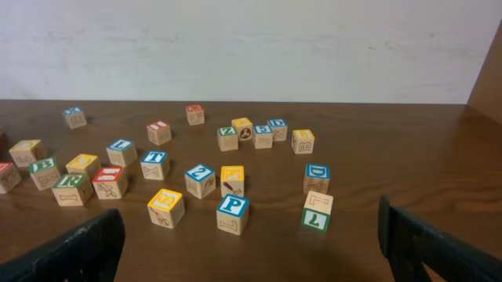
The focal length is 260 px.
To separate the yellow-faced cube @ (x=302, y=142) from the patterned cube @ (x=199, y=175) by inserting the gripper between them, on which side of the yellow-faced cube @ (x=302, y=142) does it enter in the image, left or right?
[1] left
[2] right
1
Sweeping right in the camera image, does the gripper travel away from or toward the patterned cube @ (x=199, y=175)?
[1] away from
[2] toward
1
